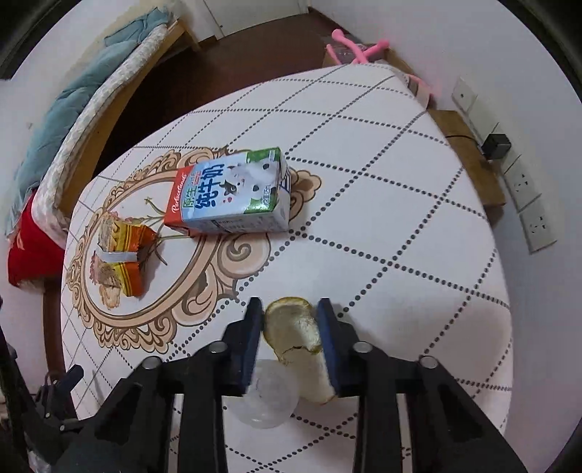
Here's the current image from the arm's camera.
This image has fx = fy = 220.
Prompt: Has point (199,344) got more than 0.1 m of space between it and the camera?
Response: yes

Prompt: Tell me the distance from the camera to point (247,189). (in metres) Tell me briefly.
Response: Maybe 0.127 m.

Prompt: Tell me the distance from the viewpoint to point (447,269). (in metres) Tell me briefly.
Response: Close to 0.114 m.

Prompt: How much farther off is point (418,88) than point (230,372)? (in metres) Tell me briefly.
Response: 0.156 m behind.

Prompt: Would point (132,135) be farther from the viewpoint than point (299,174)?
Response: yes

